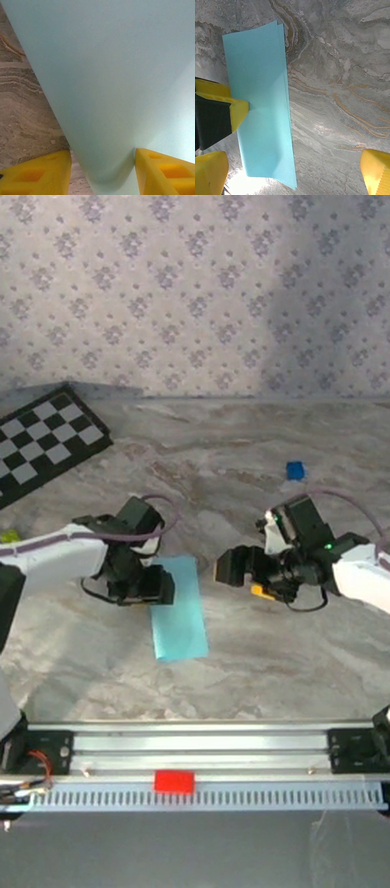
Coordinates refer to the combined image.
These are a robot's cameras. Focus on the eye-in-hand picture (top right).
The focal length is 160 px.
- Robot self-check: advance 20 cm in gripper direction; still short of the paper @ [261, 101]?
- no
- Side of the paper @ [261, 101] with respect to the end effector: left or right?
- left
